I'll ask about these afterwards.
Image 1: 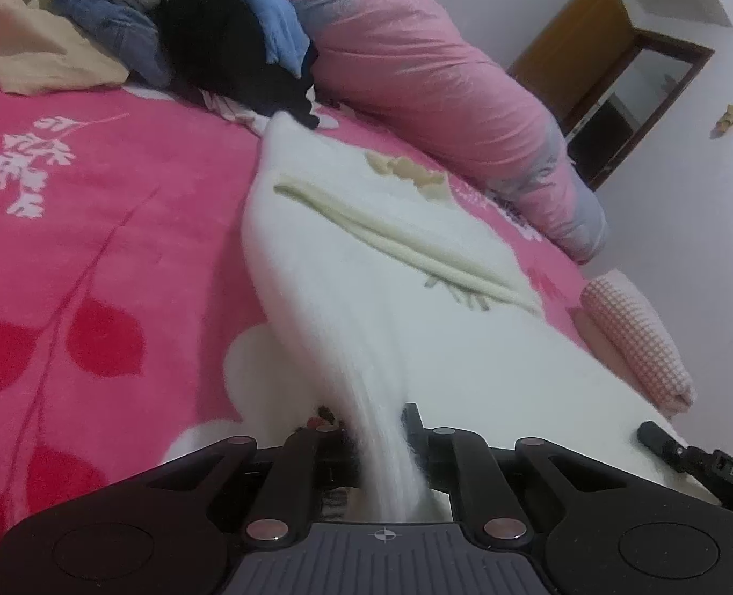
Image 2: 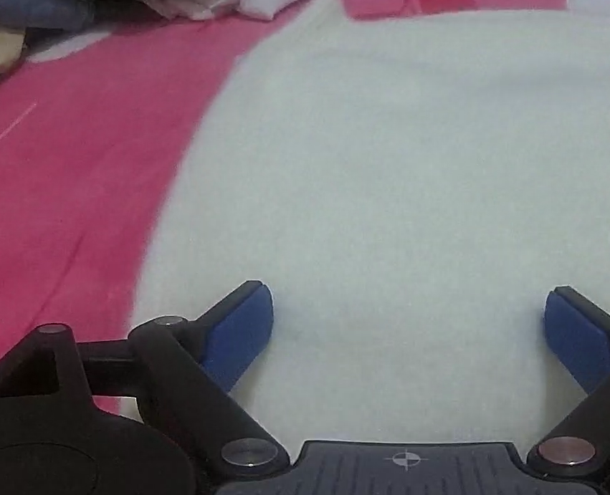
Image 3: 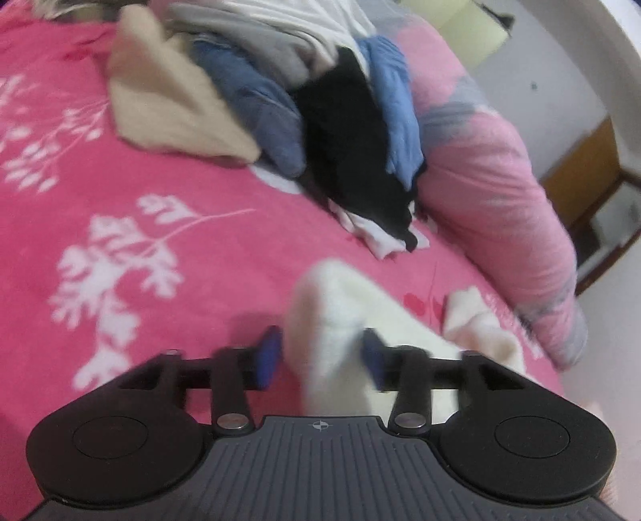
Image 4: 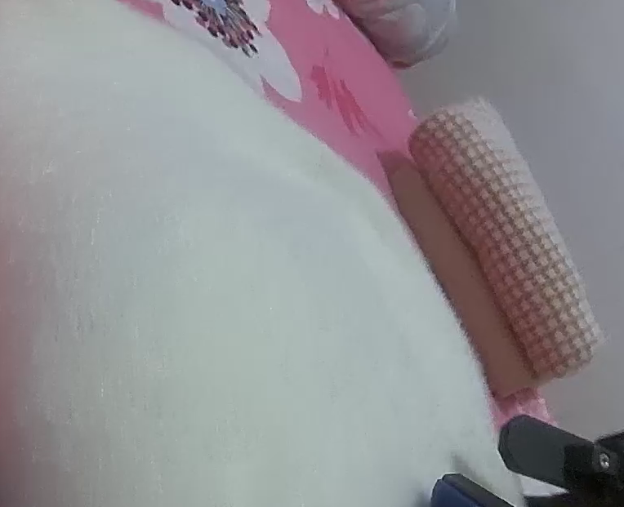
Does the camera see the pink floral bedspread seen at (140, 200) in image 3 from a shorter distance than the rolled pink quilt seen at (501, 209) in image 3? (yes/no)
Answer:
Yes.
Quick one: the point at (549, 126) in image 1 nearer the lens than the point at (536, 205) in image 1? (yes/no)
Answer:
Yes.
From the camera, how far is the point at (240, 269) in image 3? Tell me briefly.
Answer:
8.5 inches, roughly.
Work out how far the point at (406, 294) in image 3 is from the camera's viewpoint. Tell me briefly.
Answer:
About 15.0 inches.
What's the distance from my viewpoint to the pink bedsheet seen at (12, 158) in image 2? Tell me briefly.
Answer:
Around 10.8 inches.
